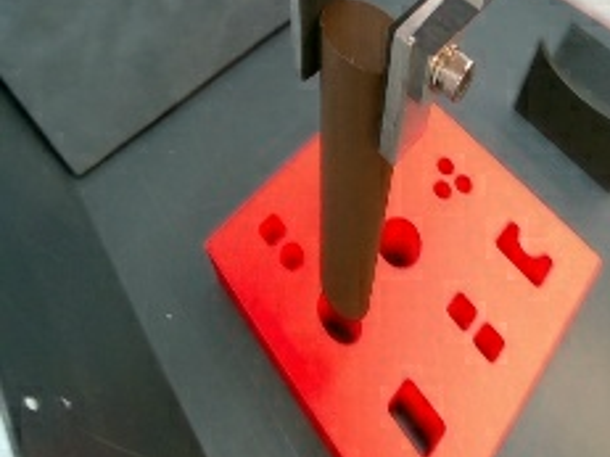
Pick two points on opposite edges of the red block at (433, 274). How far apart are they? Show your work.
Actual size ≈ 22.8 cm
Opposite edges: (302, 406), (521, 187)
Size in pixels = √((521 - 302)² + (406 - 187)²) = 310 px
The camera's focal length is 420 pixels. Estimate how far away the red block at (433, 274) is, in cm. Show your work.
Distance = focal length · actual size / size in pixels = 420 · 22.8 / 310 = 30.9 cm
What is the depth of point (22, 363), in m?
0.214
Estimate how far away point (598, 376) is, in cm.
33.8
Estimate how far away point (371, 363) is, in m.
0.295
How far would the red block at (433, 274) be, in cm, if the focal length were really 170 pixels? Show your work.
Distance = focal length · actual size / size in pixels = 170 · 22.8 / 310 = 12.5 cm
